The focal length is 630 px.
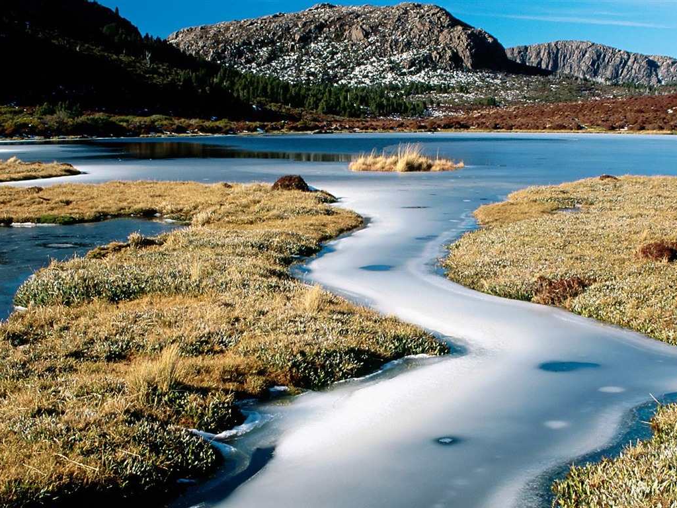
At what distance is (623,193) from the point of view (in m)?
34.5

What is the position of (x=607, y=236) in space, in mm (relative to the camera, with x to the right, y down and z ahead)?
(9146, -595, 21173)

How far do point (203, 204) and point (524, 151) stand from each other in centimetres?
5293

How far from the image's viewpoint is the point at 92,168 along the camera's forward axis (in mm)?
51983

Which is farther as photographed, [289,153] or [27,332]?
[289,153]

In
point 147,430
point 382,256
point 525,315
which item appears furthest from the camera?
point 382,256

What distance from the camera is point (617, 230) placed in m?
22.1

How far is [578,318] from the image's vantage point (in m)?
13.7

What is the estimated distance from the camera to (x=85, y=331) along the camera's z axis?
465 inches

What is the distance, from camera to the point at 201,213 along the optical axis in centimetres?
2820

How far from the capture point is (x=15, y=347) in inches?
431

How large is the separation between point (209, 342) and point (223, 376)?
62.9 inches

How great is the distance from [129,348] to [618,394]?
804 centimetres

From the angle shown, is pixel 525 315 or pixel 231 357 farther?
pixel 525 315

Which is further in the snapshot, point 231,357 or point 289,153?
point 289,153

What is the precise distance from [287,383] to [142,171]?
139 ft

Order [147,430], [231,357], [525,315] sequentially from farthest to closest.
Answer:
[525,315]
[231,357]
[147,430]

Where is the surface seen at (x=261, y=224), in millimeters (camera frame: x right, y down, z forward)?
(-3255, -1245, 26783)

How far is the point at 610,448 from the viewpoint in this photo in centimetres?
797

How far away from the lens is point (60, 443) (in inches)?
284

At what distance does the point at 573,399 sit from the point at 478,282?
7.21 m

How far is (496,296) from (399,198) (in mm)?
19670

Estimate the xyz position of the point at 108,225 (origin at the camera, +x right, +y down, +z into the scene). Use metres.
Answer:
(-10.01, -1.25, 27.68)
